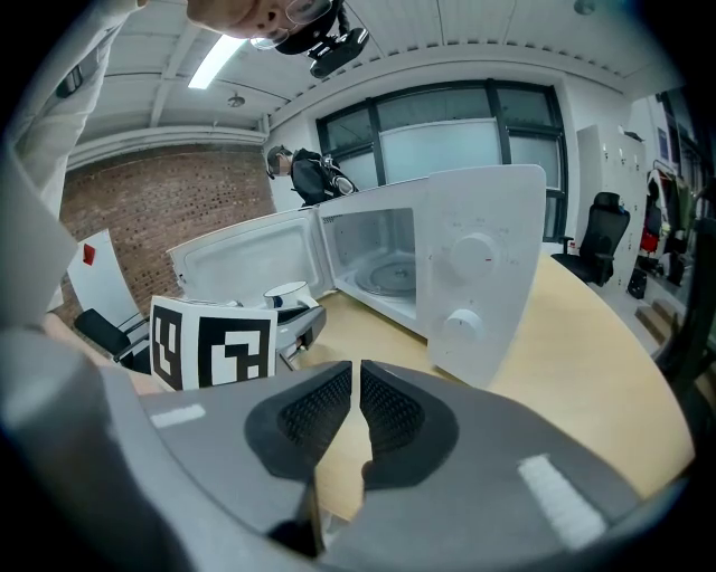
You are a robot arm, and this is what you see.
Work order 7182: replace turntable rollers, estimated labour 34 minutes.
**Please tell me whether the cup at pixel column 289, row 294 or the spot at pixel column 363, row 134 is farther from the camera.**
spot at pixel column 363, row 134

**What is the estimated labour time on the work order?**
34 minutes

**Of the two, the spot at pixel column 276, row 221 and the spot at pixel column 248, row 158, which is closest to the camera?**
spot at pixel column 276, row 221

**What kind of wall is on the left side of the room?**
It is a brick wall.

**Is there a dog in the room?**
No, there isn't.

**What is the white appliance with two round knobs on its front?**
It is a microwave oven.

